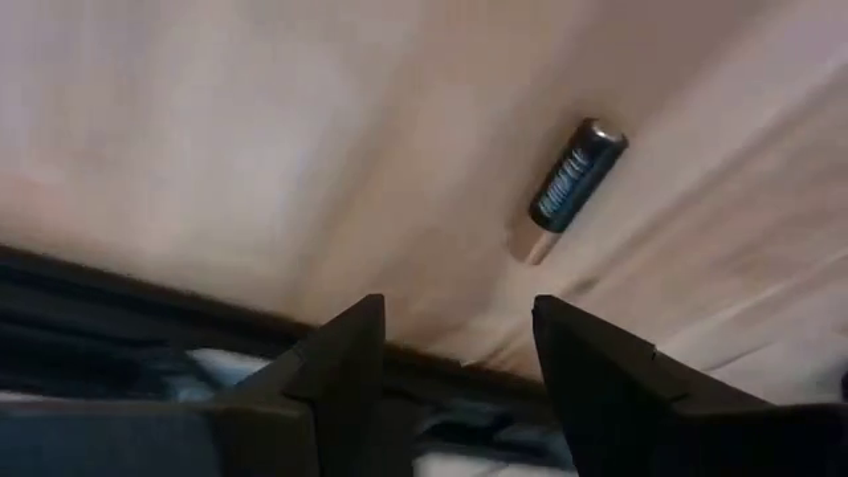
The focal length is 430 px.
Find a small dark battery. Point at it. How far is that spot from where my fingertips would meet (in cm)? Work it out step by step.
Where the fingertips would meet: at (466, 317), depth: about 11.0 cm
Small dark battery: at (596, 146), depth: about 11.5 cm
Ahead = object depth - fingertip depth = 11.5 - 11.0 = 0.5 cm
Right of the fingertips: about 3.6 cm
Down from the fingertips: about -4.5 cm
Distance = sqrt(ahead^2 + right^2 + down^2) = sqrt(0.5^2 + 3.6^2 + (-4.5)^2) = 5.8 cm
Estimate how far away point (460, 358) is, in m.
0.21
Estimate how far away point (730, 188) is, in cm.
14.2
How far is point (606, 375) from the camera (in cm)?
7.3
